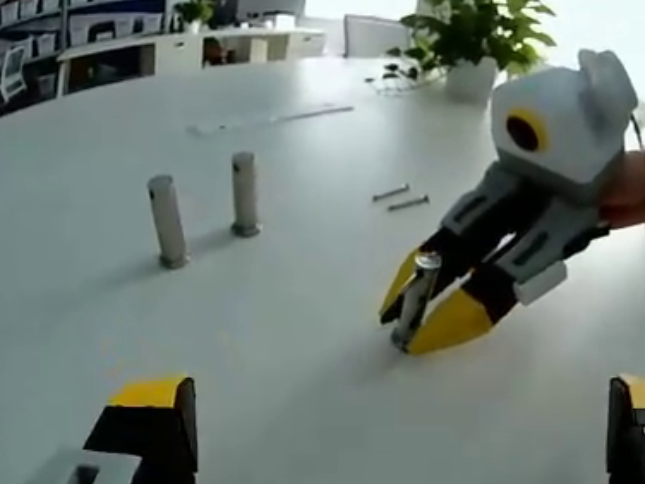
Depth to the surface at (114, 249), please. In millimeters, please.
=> 268 mm
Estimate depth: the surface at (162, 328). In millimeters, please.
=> 211 mm
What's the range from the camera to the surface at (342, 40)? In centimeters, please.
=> 351.0 cm
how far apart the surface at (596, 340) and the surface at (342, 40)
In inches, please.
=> 157.3 in
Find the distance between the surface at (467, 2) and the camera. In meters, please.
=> 0.735 m
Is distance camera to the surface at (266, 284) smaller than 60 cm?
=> yes
